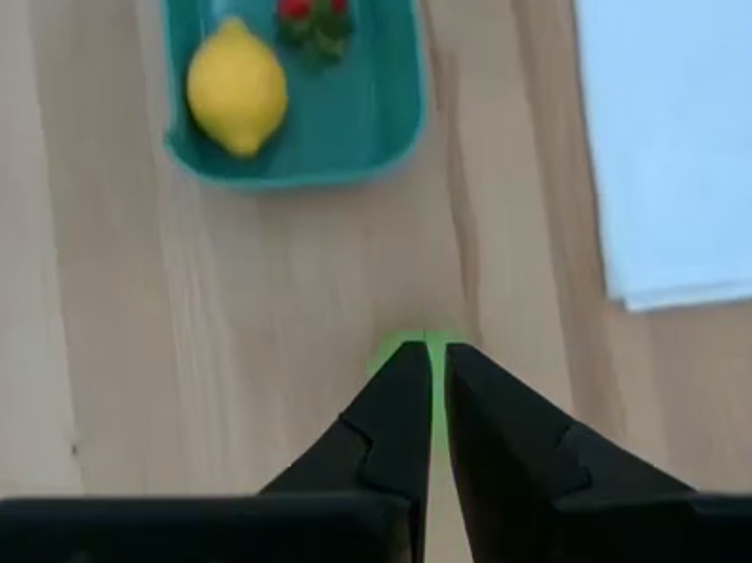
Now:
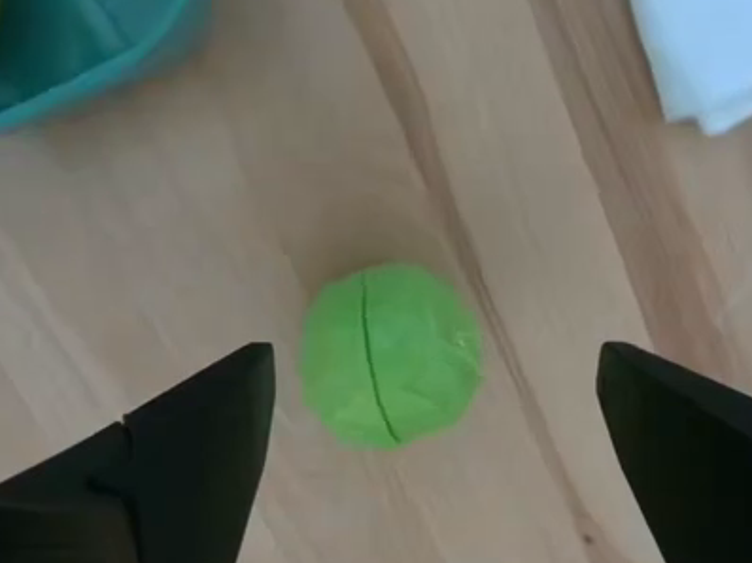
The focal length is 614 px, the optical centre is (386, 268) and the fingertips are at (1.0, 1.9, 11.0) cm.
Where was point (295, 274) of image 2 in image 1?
[373, 328]
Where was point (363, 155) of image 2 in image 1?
[434, 274]
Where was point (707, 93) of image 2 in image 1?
[631, 286]
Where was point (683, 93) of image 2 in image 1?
[618, 283]
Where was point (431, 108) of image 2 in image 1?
[479, 259]
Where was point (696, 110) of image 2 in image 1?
[624, 295]
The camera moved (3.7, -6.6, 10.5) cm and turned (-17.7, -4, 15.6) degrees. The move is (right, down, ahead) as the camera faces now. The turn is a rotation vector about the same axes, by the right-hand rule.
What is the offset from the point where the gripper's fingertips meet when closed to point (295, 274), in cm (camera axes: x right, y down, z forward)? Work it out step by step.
In image 1: (373, 328)
Lens distortion: small
Corrected for the turn = (373, 328) rotated by (17.7, 4, -15.6) degrees = (407, 134)
Shift in y = 134 - 274 = -140 px
Pixels from centre = 134 - 268 = -134 px
Depth = (focal length × move down - pixels from centre × move ahead) / shift = (614 × (-6.6) - (-134) × 10.5) / (-140) = (-4052.4 - (-1407)) / (-140) = -2645.4 / (-140) = 18.9 cm
Right of the camera = (x - centre x) × depth / focal length = (295 - 386) × 18.9 / 614 = -2.8 cm
Down from the camera = (y - centre y) × depth / focal length = (274 - 268) × 18.9 / 614 = 0.2 cm
From the fingertips = (right, down, depth) - fingertips = (-2.8, 0.2, 18.9) - (1.0, 1.9, 11.0) = (-3.8, -1.7, 7.9) cm
Between the fingers? no
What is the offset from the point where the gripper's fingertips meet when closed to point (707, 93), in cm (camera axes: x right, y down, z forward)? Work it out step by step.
In image 1: (631, 286)
Lens distortion: small
Corrected for the turn = (631, 286) rotated by (17.7, 4, -15.6) degrees = (666, 11)
Shift in y = 11 - 93 = -82 px
Pixels from centre = 11 - 268 = -257 px
Depth = (focal length × move down - pixels from centre × move ahead) / shift = (614 × (-6.6) - (-257) × 10.5) / (-82) = (-4052.4 - (-2698.5)) / (-82) = -1353.9 / (-82) = 16.5 cm
Right of the camera = (x - centre x) × depth / focal length = (707 - 386) × 16.5 / 614 = 8.6 cm
Down from the camera = (y - centre y) × depth / focal length = (93 - 268) × 16.5 / 614 = -4.7 cm
From the fingertips = (right, down, depth) - fingertips = (8.6, -4.7, 16.5) - (1.0, 1.9, 11.0) = (7.6, -6.6, 5.5) cm
Between the fingers? no
